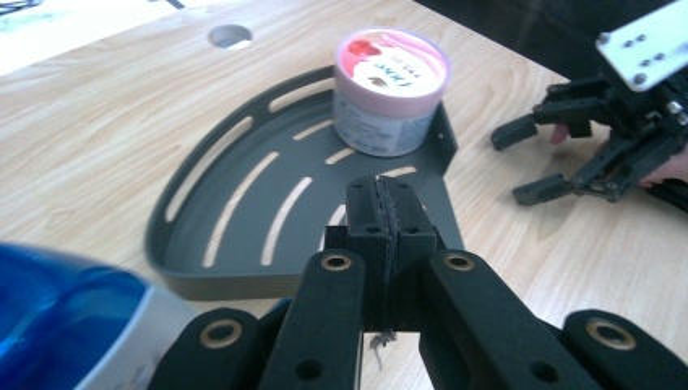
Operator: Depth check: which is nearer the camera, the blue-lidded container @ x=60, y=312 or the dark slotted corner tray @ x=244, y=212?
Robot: blue-lidded container
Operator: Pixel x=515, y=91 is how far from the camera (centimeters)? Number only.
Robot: 40
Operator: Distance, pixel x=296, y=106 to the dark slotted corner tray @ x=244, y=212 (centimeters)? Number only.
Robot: 12
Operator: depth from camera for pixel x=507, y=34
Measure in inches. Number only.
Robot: 47
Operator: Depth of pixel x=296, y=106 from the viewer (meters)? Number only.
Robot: 0.34
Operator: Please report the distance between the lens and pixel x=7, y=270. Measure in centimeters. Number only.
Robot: 7
